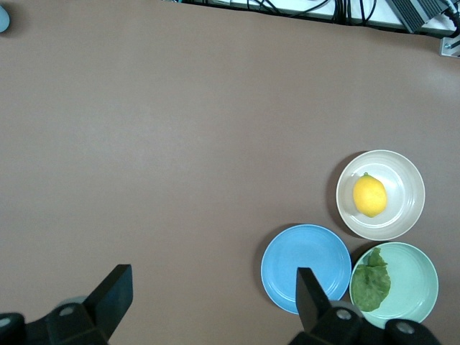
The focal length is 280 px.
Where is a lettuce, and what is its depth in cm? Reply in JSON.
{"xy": [370, 282], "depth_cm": 61.2}
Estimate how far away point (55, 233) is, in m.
0.610
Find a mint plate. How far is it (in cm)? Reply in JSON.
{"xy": [414, 283], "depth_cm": 62.4}
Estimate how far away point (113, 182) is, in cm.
61.2
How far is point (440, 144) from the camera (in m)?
0.630
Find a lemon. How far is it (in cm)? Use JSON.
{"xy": [369, 195], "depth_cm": 57.0}
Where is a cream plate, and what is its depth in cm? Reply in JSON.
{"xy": [402, 180], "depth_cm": 61.8}
